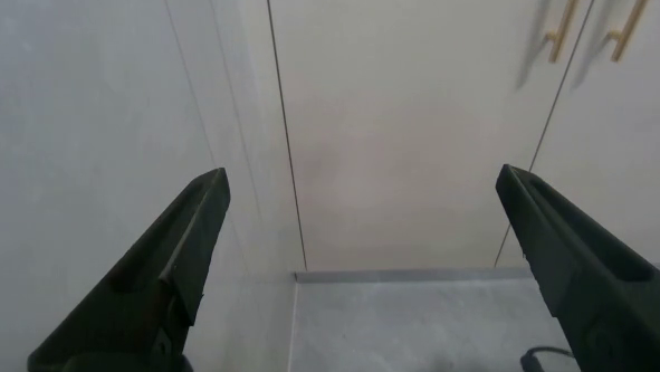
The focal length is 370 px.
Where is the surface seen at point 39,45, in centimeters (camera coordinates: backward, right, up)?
(-14.6, -11.5, 5.6)

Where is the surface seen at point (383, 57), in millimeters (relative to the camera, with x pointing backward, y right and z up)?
(-472, 69, 166)

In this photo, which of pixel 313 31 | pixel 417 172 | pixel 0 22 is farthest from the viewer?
pixel 417 172

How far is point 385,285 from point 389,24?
0.584m

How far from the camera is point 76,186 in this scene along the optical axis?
0.539ft

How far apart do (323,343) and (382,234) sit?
0.269 m

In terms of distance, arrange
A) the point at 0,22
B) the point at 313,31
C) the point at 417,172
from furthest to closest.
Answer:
the point at 417,172, the point at 313,31, the point at 0,22

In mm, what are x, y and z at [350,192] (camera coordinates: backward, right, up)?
(-622, 34, -11)

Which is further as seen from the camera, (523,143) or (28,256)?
(523,143)

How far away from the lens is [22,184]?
0.141 meters

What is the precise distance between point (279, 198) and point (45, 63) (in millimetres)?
473

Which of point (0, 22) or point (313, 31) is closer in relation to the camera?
point (0, 22)

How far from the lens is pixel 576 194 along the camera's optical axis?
62.9cm

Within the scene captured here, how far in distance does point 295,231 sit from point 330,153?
186mm

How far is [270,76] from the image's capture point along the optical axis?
48.2cm

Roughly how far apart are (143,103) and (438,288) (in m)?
0.762

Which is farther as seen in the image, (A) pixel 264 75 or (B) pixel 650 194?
(B) pixel 650 194

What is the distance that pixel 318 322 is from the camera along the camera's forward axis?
0.781 meters

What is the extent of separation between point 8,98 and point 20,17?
3.2cm

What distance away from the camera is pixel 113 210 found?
18.9cm

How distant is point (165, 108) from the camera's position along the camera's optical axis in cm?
24.2

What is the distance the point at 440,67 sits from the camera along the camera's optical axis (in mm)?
482

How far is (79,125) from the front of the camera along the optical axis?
0.546 ft
